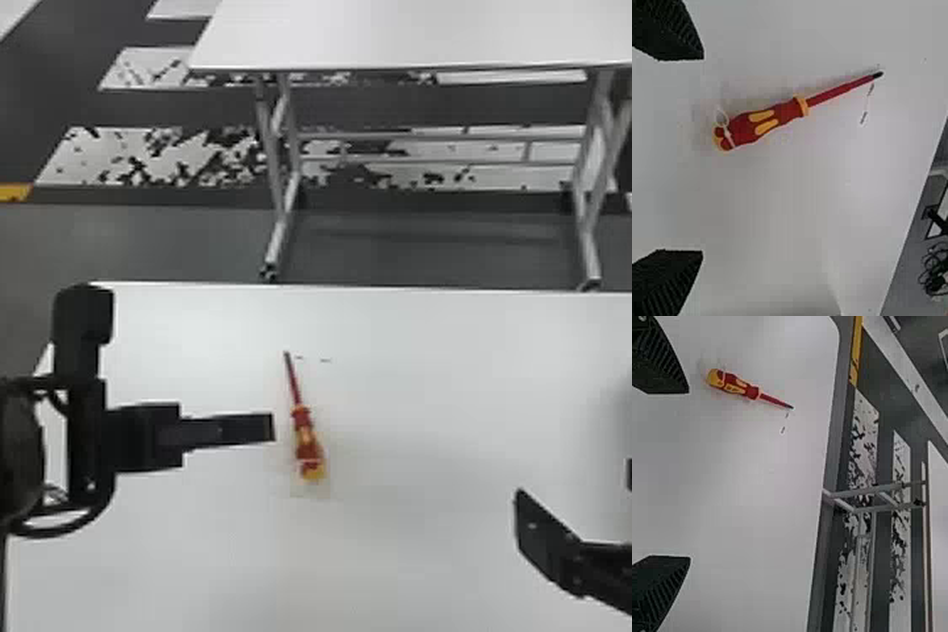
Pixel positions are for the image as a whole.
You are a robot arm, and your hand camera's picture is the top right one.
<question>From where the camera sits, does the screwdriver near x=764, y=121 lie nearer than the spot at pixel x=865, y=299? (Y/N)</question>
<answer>Y</answer>
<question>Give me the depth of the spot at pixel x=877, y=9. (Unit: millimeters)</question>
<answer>Around 318 mm.</answer>
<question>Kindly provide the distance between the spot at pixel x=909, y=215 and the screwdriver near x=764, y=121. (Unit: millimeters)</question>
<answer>The distance is about 332 mm.</answer>
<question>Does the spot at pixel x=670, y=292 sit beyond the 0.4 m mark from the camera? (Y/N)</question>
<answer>N</answer>
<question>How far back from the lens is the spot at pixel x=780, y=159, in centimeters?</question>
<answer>Maybe 38.1 cm.</answer>
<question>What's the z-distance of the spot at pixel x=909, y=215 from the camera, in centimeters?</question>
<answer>That's 51.9 cm.</answer>
